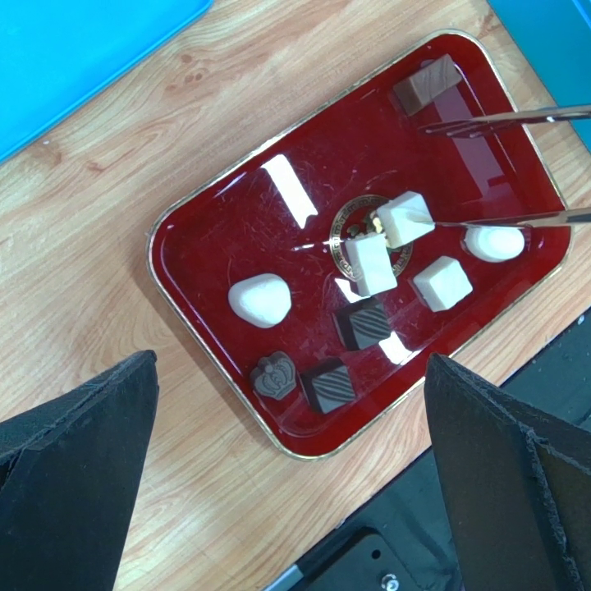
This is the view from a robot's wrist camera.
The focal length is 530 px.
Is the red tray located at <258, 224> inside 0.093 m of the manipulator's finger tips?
No.
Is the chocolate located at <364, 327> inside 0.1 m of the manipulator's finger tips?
No.
